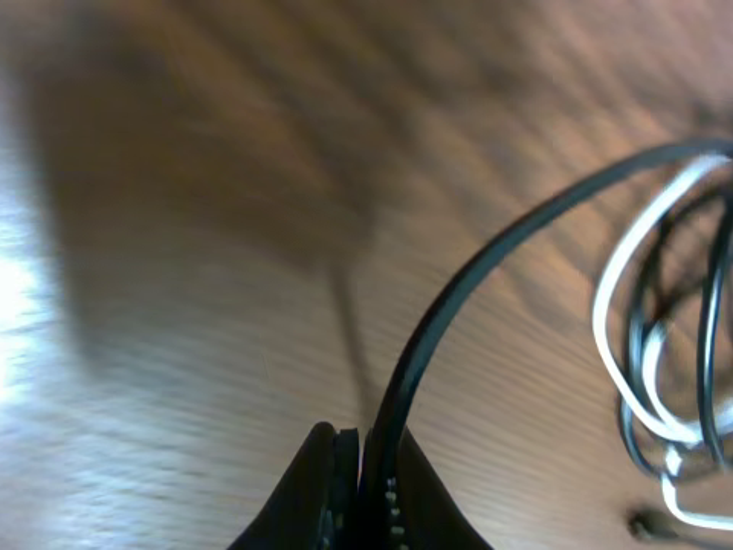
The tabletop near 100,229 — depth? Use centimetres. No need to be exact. I'd estimate 10cm.
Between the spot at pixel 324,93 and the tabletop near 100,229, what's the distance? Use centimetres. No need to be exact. Looks like 6cm.
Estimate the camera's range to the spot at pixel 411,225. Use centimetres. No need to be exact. I'd estimate 13cm.
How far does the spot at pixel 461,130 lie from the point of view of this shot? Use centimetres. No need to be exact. The depth is 13cm.
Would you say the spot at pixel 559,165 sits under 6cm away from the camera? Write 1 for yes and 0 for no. 0
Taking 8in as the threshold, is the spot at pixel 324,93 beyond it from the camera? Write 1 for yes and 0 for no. 0
